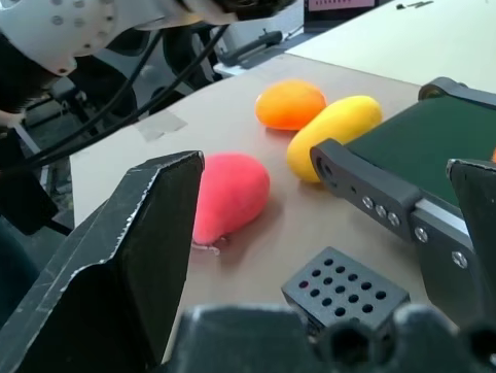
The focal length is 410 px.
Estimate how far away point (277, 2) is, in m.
0.232
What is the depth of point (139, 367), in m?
0.066
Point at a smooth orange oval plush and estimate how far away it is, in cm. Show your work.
Location: (290, 103)
Edge pixels: (267, 126), (310, 84)
Apparent size = sqrt((310 - 267)**2 + (126 - 84)**2) = 60 px
True size ~ 6.5 cm
Distance from the camera = focal length * true size / apparent size = 410 * 6.5 / 60 = 44.4 cm
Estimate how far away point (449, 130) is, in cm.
24.5
